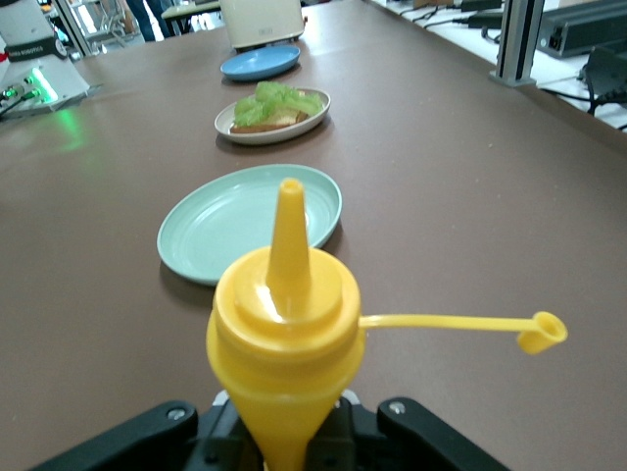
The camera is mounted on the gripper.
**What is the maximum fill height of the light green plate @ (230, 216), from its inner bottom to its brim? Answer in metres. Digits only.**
0.022

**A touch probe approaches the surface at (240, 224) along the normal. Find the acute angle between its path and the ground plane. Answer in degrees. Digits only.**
89

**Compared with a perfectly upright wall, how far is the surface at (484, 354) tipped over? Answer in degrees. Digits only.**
90

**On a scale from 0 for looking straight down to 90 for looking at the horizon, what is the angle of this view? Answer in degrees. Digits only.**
52

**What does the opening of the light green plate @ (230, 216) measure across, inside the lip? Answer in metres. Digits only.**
0.184

